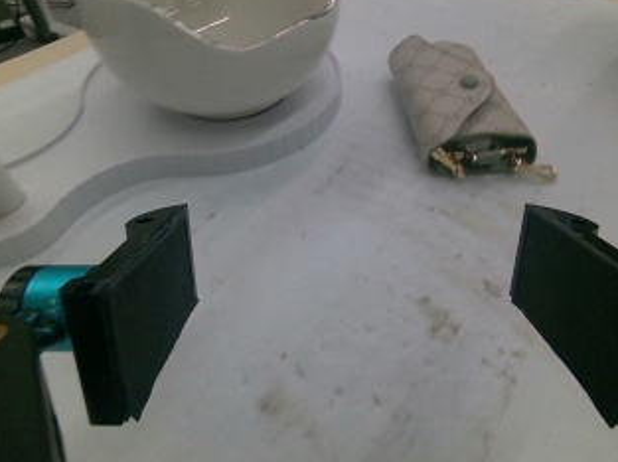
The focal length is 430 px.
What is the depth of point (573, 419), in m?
0.153
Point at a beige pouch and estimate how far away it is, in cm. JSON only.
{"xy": [474, 141], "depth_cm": 22.7}
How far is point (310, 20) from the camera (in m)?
0.203
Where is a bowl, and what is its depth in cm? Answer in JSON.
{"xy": [212, 50], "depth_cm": 18.9}
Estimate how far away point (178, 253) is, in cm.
9.5
